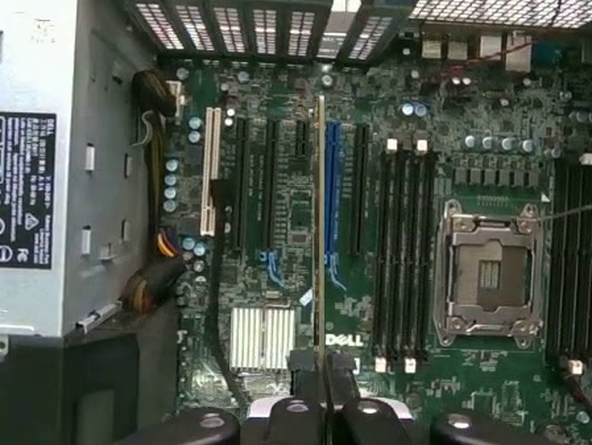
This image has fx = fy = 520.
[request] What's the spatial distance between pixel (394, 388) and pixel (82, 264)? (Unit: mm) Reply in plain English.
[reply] Straight-line distance, pixel (394, 388) to pixel (82, 264): 235 millimeters.
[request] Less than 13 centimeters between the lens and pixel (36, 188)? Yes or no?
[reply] no
